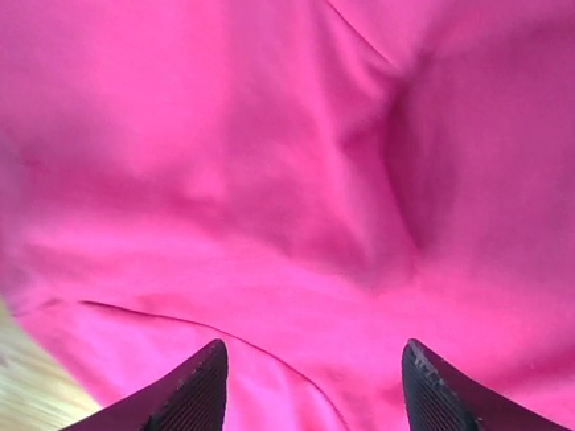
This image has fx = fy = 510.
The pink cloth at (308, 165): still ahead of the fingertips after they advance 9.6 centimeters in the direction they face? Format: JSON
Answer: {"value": false}
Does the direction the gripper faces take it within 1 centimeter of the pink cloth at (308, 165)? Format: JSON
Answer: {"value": false}
